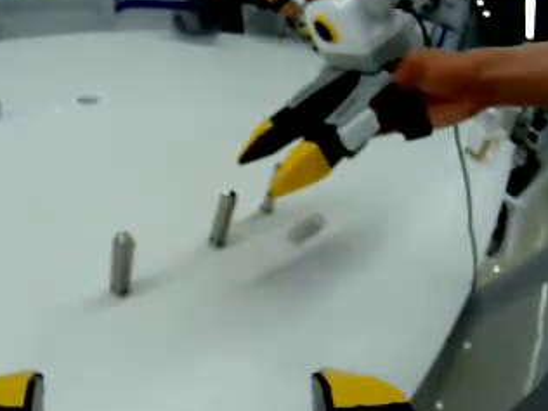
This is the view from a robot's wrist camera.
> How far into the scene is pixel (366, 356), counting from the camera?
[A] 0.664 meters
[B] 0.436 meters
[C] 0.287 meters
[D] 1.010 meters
[C]
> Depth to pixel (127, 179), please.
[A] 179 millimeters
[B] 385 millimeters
[B]
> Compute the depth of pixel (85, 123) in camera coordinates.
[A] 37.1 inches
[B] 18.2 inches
[B]
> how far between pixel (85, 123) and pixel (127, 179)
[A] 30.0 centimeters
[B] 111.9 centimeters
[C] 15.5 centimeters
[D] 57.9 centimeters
[C]
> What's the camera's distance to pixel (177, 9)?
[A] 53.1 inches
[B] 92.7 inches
[B]
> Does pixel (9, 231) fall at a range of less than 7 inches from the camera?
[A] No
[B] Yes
[A]
